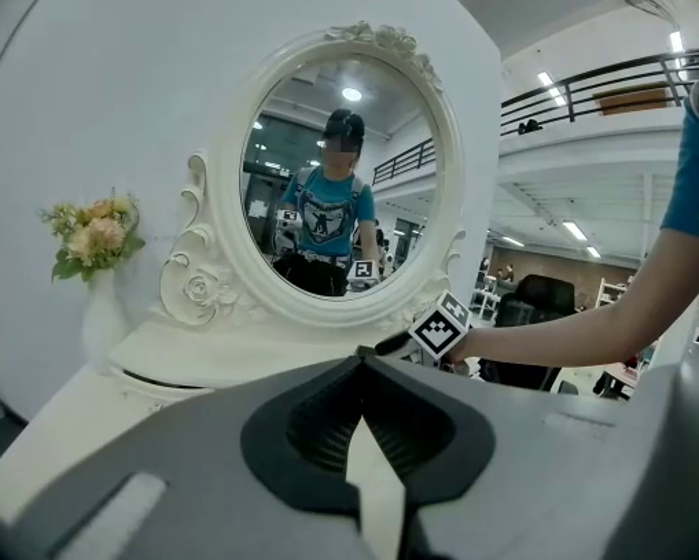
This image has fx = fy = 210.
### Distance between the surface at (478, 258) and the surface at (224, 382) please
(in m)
0.68

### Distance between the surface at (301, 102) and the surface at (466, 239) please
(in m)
0.52

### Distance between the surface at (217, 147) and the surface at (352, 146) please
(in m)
0.26

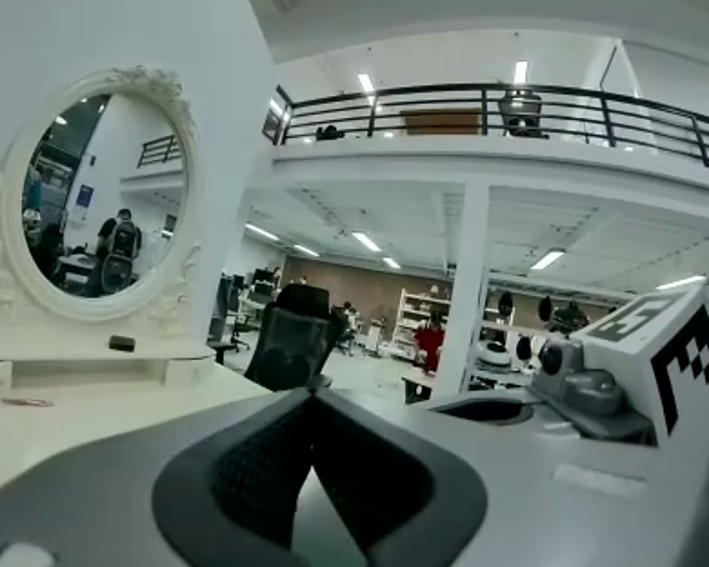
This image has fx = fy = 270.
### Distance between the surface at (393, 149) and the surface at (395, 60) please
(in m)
2.81

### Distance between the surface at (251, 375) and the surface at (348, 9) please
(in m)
4.63

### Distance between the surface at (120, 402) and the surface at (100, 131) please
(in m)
0.66

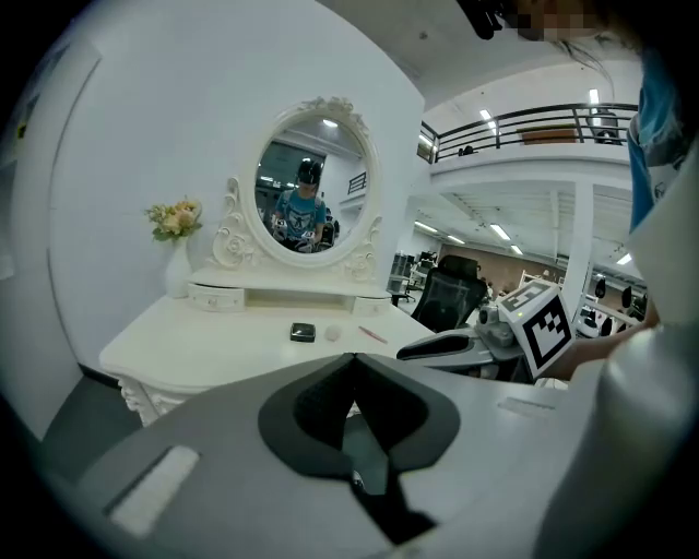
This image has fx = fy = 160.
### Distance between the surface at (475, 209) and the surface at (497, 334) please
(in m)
4.42

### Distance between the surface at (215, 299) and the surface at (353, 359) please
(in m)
0.49

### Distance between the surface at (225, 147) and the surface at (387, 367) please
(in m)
0.74

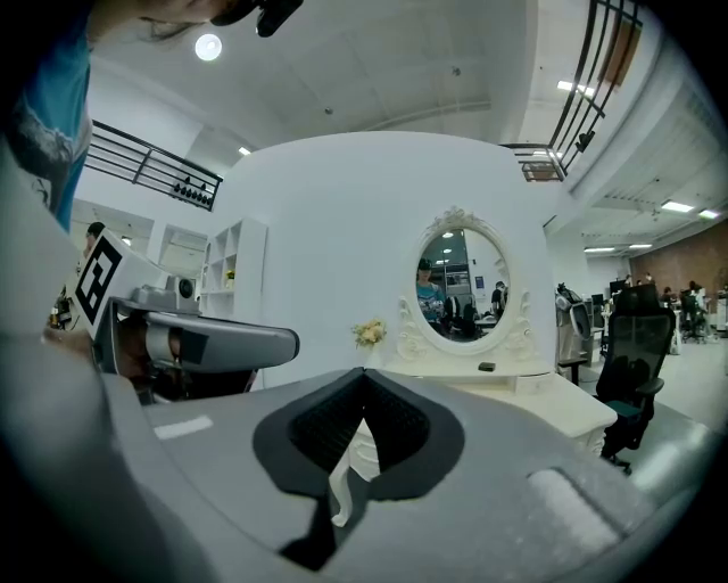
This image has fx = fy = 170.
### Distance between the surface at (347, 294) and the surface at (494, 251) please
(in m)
0.82

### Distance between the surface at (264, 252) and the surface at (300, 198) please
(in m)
0.58

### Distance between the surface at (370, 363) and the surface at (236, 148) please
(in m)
5.10

